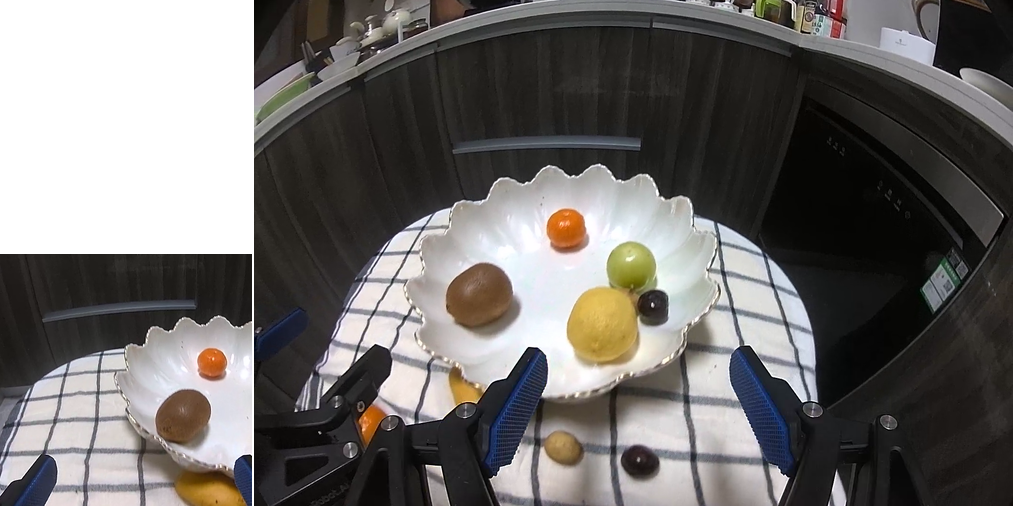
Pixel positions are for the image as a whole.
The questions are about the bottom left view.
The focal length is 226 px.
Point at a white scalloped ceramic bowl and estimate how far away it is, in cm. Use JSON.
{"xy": [225, 379], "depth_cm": 33.7}
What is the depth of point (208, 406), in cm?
24.2
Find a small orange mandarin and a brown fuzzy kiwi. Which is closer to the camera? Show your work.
Small orange mandarin: at (212, 363), depth ~ 32.0 cm
Brown fuzzy kiwi: at (183, 415), depth ~ 22.6 cm
Comparison: 22.6 < 32.0
Closer: brown fuzzy kiwi
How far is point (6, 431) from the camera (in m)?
0.291
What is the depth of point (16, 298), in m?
0.715
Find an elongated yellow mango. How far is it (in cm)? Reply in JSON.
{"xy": [212, 496], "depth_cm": 18.0}
